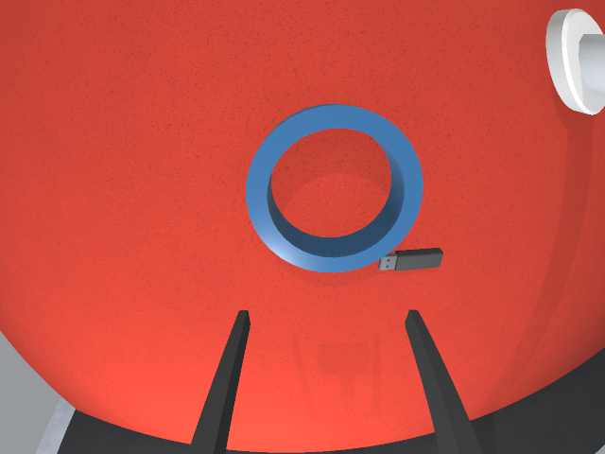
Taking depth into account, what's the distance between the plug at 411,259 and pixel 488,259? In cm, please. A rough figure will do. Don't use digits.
Nine centimetres
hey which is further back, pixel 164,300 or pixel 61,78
Pixel 164,300
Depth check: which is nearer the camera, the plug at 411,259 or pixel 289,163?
Pixel 289,163
